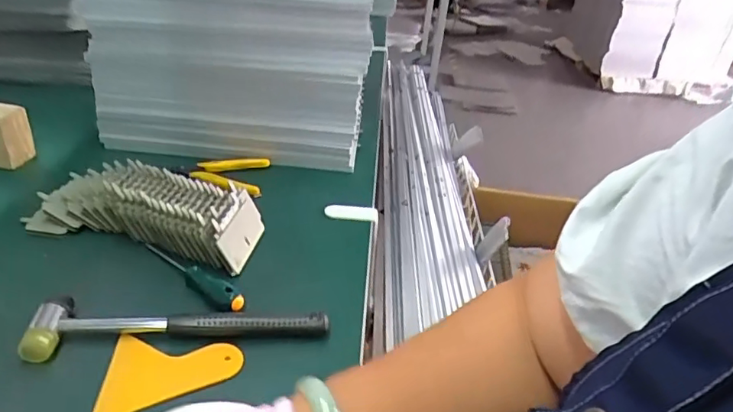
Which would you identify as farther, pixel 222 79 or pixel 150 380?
pixel 222 79

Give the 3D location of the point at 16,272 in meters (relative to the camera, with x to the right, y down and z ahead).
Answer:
(-0.331, 0.063, 0.496)

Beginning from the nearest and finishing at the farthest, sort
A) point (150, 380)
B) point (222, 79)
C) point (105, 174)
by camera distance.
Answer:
point (150, 380)
point (105, 174)
point (222, 79)

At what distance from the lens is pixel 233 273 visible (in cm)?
51.2

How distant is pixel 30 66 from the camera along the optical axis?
0.905 m

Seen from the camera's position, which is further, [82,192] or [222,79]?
[222,79]

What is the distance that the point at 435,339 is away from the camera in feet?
1.125

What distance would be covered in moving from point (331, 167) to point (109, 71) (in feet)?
0.977

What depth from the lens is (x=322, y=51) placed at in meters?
0.640

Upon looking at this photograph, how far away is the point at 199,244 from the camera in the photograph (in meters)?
0.508

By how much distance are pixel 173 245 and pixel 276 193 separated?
222 mm

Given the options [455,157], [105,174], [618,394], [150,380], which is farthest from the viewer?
[455,157]

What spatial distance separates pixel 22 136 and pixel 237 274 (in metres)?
0.351

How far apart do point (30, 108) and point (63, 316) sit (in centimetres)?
55.2

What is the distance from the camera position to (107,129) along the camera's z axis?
27.50 inches

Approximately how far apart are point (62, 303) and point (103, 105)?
0.335 meters

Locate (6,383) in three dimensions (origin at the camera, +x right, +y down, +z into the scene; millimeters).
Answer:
(-280, 138, 408)

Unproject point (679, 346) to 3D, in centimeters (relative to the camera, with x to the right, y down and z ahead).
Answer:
(11.2, 5.0, 19.4)

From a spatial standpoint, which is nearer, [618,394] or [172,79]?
[618,394]

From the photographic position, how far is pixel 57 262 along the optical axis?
508mm

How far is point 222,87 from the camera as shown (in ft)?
2.158

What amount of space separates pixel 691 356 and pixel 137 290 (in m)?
0.444

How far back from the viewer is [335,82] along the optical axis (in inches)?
25.78
